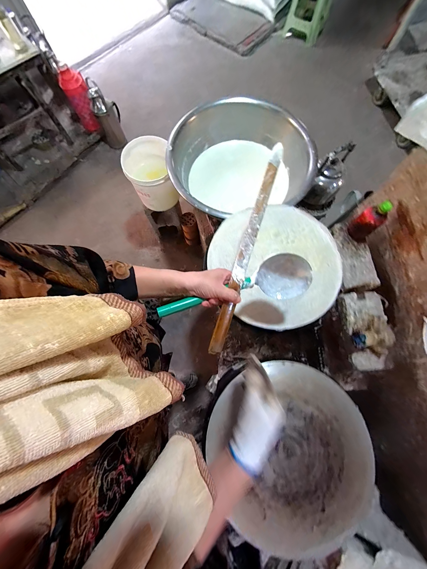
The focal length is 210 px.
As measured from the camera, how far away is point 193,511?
0.24m

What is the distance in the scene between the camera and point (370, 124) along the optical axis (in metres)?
1.74

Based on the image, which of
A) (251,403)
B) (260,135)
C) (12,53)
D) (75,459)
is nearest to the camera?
(75,459)

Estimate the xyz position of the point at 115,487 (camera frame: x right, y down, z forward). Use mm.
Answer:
(-97, 201, 204)

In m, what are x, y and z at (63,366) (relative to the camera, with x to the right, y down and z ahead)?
(-0.115, 0.063, 0.159)

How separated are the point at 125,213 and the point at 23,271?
174.5 cm

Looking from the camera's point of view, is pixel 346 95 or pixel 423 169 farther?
pixel 346 95

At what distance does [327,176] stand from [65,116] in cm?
212.5

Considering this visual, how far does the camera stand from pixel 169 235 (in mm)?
1640

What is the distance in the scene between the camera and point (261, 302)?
1.910ft

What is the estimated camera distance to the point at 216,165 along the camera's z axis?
107.9cm

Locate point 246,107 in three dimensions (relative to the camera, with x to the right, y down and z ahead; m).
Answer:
(0.143, -0.774, 0.900)

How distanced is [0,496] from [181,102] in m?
2.68

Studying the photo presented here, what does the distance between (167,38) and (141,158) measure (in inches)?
70.67

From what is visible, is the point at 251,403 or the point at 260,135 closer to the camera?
the point at 251,403

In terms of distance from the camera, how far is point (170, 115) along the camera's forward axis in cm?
209.4

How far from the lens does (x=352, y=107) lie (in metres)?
1.78

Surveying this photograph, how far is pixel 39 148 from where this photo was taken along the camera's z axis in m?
1.74

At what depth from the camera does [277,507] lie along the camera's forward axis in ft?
1.53

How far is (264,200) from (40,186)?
2.18 meters

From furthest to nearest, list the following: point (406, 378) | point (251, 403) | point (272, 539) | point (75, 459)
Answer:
point (406, 378), point (272, 539), point (251, 403), point (75, 459)

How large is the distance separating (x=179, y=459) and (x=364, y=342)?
2.052ft

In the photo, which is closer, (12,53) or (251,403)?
(251,403)
